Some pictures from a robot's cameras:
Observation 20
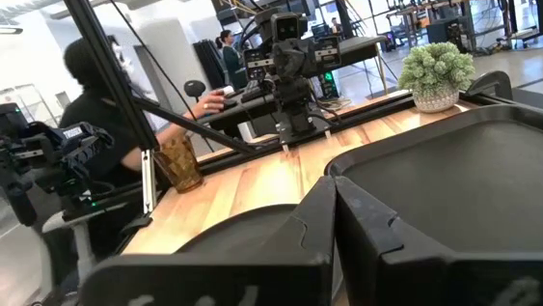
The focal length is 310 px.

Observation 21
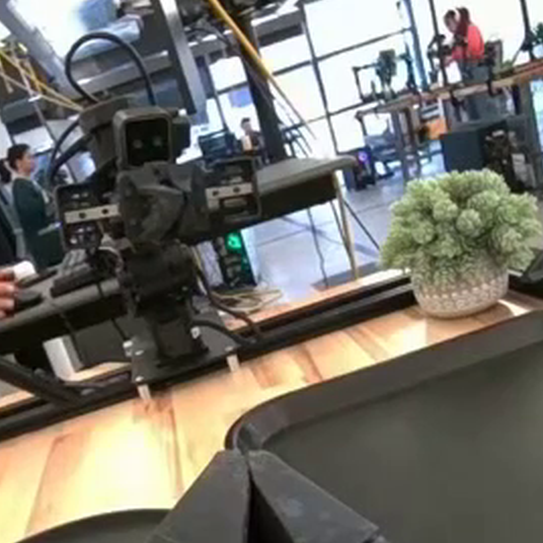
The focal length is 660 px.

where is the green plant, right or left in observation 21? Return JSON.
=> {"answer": "right"}
